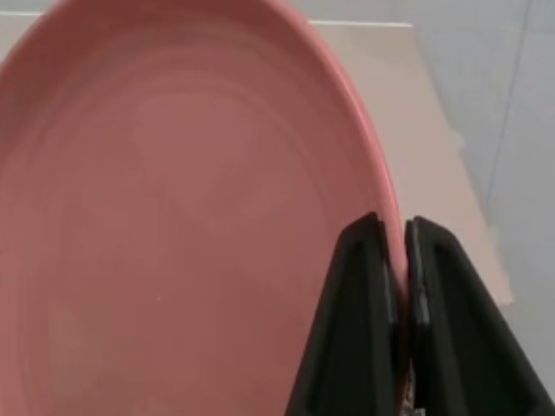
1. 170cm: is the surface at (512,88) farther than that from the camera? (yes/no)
No.
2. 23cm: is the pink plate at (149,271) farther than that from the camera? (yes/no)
No.
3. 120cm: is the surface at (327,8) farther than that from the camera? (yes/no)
No.
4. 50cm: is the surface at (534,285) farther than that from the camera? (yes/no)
Yes.
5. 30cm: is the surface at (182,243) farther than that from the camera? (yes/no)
No.
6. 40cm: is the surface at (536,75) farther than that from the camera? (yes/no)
Yes.
